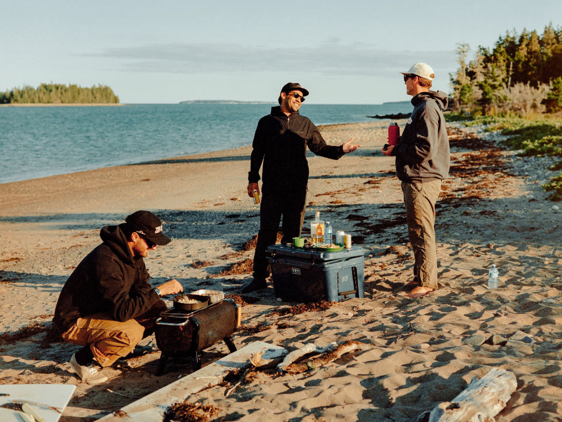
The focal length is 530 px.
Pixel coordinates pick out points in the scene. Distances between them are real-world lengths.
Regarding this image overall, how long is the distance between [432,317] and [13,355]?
3.85 metres

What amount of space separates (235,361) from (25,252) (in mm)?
6564

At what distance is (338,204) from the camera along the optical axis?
37.5 feet

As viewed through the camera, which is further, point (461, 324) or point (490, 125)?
point (490, 125)

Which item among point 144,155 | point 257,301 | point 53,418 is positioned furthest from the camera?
point 144,155

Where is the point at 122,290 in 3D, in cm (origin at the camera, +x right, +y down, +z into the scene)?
(-127, 63, 425)

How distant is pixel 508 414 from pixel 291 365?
1526mm

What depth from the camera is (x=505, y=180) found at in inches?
486

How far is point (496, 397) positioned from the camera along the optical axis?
10.3 feet

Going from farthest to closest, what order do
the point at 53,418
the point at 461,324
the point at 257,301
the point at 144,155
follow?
the point at 144,155
the point at 257,301
the point at 461,324
the point at 53,418

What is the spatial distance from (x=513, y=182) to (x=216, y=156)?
55.5 feet

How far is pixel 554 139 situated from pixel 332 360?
14241 mm

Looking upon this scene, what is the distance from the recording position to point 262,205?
6241 millimetres

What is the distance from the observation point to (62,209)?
13237 mm

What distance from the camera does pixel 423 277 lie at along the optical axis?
5.57 m

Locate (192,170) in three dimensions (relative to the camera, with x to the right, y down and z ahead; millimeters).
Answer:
(-3450, -1592, 20779)

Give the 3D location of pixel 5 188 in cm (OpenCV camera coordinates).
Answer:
(-959, -77, 1847)

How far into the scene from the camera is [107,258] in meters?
4.23

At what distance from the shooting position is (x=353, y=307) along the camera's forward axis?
5422mm

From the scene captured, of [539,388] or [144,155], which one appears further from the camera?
[144,155]

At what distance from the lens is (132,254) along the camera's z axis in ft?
14.3

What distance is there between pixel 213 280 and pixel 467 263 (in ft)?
10.6
